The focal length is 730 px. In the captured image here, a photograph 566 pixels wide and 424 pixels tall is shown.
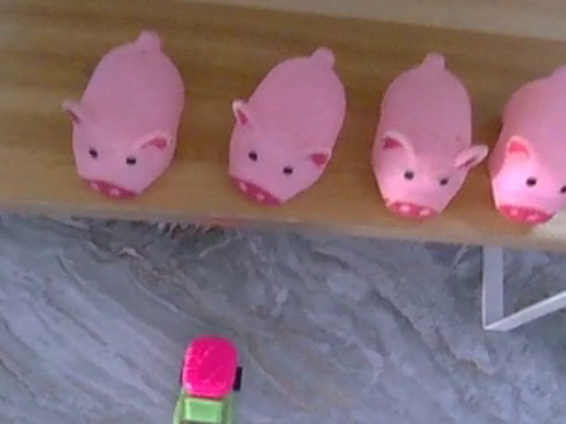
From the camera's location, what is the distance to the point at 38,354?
1.225 feet

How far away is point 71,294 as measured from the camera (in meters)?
0.39

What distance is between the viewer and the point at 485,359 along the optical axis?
1.299 feet

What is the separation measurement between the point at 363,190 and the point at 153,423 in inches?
7.62

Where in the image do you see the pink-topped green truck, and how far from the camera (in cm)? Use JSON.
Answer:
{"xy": [203, 393], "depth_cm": 34.4}

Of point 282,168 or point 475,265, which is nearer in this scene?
point 282,168

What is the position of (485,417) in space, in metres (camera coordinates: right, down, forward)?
(0.110, 0.112, 0.385)

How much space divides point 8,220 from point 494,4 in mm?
269

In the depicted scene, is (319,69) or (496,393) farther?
(496,393)

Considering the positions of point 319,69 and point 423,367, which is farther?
point 423,367

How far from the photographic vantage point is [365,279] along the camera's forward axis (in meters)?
0.40

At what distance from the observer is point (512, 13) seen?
0.902 feet

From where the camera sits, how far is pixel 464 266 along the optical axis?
0.41 meters

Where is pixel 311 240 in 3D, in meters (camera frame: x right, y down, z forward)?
(0.016, 0.017, 0.408)

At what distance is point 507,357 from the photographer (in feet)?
1.30

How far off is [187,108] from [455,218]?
0.319 feet

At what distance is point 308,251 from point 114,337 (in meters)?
0.11

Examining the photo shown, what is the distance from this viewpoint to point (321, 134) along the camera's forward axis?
0.23 meters
